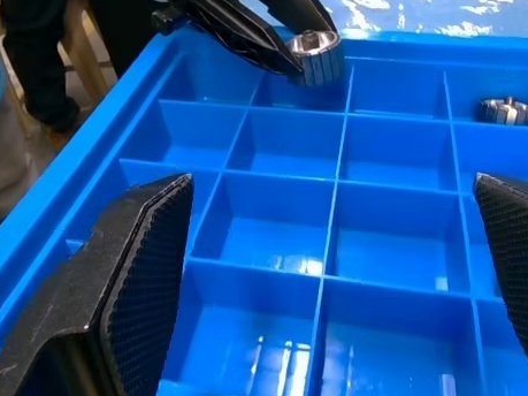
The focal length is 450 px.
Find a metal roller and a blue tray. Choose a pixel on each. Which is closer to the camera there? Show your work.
Metal roller: at (318, 50), depth: about 24.6 cm
Blue tray: at (341, 289), depth: about 17.2 cm
Depths: 17.2 < 24.6
Closer to the camera: blue tray
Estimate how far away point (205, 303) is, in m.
0.20
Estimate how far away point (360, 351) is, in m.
0.18
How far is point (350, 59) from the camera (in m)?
0.27
